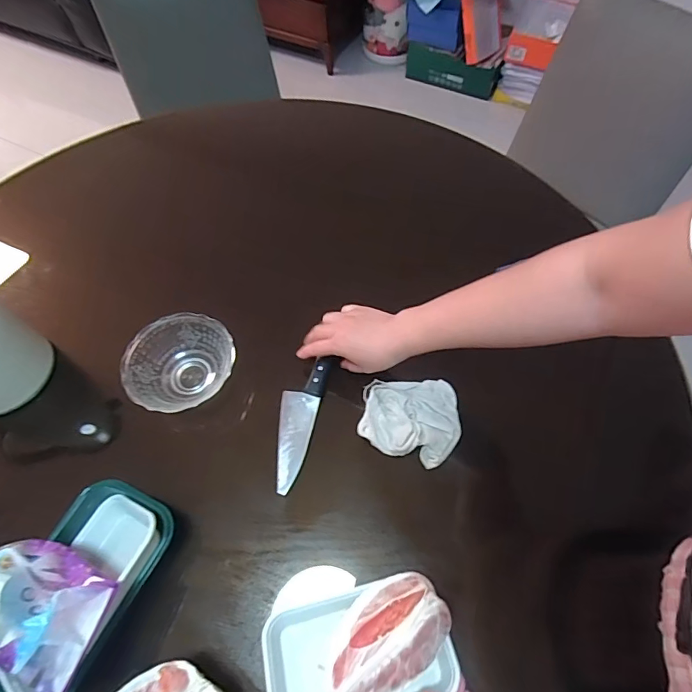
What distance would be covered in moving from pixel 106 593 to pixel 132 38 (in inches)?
51.45

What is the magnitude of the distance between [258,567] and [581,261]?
44.0 cm

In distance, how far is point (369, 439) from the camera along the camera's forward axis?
540mm

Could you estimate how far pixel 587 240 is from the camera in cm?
34.4

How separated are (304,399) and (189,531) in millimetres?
201

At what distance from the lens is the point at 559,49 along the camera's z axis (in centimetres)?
94.7

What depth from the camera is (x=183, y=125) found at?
84.6 centimetres

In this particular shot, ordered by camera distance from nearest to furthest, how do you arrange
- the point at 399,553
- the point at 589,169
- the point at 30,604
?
the point at 30,604 → the point at 399,553 → the point at 589,169

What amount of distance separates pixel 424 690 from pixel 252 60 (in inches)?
55.05

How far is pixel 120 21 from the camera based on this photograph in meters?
1.124

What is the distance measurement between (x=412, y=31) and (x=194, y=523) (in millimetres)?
2329

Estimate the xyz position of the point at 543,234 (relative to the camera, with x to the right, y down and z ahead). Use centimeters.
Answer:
(34.8, -19.6, 77.8)

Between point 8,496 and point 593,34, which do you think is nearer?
point 8,496

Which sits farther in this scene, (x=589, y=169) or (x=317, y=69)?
(x=317, y=69)

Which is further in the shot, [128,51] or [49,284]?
[128,51]

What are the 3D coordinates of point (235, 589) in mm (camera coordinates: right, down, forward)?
(-119, 261, 479)

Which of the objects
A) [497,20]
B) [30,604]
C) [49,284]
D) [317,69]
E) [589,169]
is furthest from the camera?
[317,69]

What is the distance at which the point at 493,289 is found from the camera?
1.305 feet

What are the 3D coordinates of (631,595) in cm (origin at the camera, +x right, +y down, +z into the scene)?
(30.4, 26.6, 46.9)

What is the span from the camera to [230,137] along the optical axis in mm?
857

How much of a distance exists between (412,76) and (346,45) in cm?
38.4

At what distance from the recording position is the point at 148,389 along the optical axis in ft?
1.849

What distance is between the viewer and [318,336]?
559mm
